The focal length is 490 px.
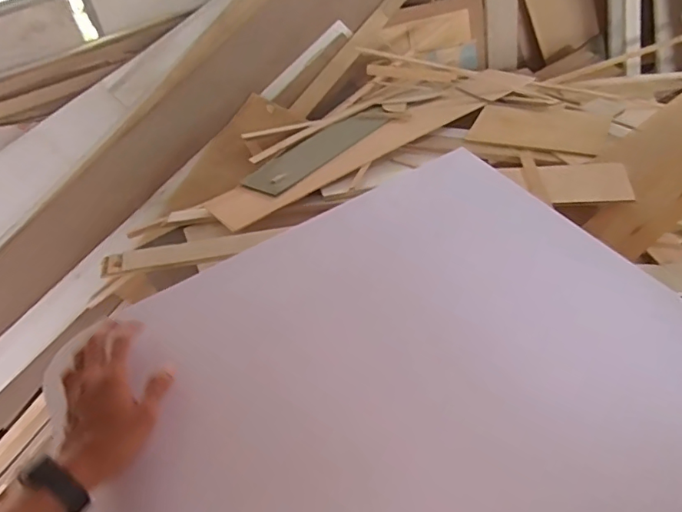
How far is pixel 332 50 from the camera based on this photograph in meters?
1.821

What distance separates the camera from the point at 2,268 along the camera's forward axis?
1.380 metres

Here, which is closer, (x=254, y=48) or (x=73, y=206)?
(x=73, y=206)

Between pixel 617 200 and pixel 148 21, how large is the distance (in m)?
2.008

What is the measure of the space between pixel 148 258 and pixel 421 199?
2.280ft

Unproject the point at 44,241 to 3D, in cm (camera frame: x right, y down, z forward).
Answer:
(-86.4, -4.4, 142.5)

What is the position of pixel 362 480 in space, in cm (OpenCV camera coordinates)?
(2.6, 26.1, 57.1)

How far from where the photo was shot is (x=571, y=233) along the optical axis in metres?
0.629

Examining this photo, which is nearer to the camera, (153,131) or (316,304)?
(316,304)

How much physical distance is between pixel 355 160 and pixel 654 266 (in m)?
0.763

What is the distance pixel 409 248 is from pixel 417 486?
30.6 centimetres

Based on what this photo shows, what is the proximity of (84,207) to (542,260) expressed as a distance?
1.344 metres

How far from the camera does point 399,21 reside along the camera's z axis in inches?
76.84

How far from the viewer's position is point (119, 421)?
1.438 feet

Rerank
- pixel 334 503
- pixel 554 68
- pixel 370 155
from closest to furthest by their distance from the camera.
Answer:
1. pixel 334 503
2. pixel 370 155
3. pixel 554 68

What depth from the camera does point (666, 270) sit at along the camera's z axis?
1.084 metres

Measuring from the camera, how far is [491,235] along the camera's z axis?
0.674 m

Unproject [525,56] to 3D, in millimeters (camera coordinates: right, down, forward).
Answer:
(849, -916, 2248)

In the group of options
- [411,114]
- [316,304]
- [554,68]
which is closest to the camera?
[316,304]

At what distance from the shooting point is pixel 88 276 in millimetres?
1426

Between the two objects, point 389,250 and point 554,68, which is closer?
point 389,250

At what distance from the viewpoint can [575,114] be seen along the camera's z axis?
1.379 metres

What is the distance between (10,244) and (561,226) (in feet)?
4.843
